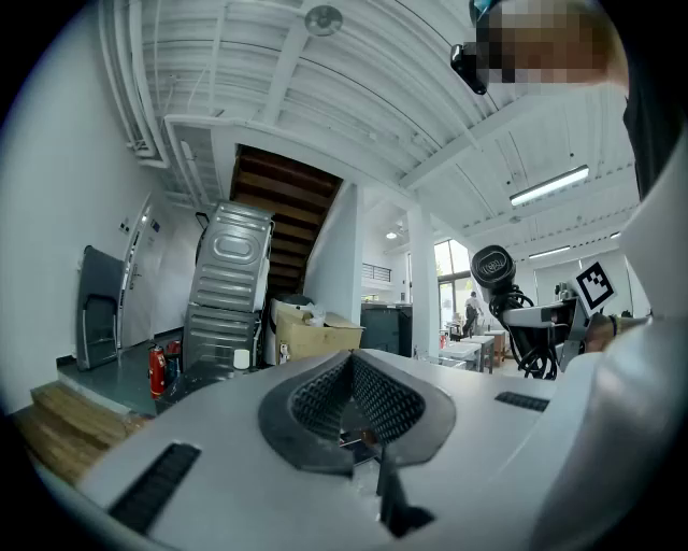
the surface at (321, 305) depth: 195.0 cm
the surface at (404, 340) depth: 174.5 cm
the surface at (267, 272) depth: 128.5 cm
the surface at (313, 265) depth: 255.7 cm
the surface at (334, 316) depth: 139.4 cm
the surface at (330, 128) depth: 123.1 cm
